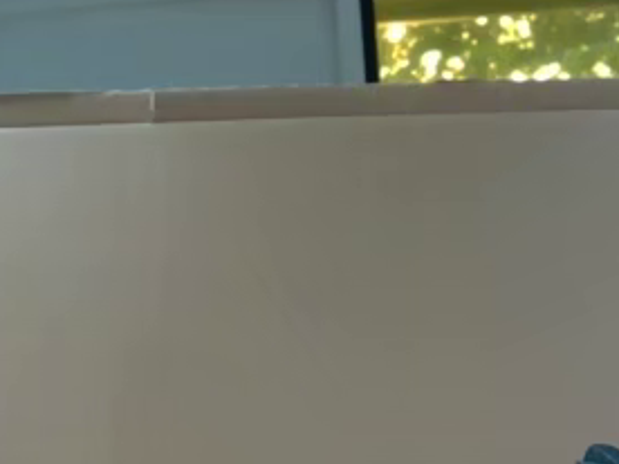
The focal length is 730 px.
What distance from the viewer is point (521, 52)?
102.78 inches

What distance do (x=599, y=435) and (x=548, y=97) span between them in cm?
33.2

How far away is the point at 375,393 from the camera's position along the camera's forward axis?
72.8cm

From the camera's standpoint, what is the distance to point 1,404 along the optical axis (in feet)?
2.29

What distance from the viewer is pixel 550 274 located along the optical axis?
74.4 cm

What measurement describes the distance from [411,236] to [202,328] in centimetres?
22.4

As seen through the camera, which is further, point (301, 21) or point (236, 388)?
point (301, 21)

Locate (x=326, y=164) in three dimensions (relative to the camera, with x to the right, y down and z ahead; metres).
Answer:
(0.014, -0.067, 0.730)

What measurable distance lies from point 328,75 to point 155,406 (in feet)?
6.67

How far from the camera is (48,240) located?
0.71 metres

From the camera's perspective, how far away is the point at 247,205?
2.371 feet

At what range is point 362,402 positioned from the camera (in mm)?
727

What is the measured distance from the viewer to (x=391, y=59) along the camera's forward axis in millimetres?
2600

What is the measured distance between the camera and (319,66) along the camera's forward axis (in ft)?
8.52

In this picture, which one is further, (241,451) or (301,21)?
(301,21)

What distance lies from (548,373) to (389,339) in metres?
0.16

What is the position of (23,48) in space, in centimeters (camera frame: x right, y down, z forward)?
(-106.5, -68.6, 258.8)

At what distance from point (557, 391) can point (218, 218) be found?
0.37m

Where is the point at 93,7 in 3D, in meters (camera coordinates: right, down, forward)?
(-0.799, -0.828, 2.595)

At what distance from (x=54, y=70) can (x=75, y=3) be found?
10.26 inches
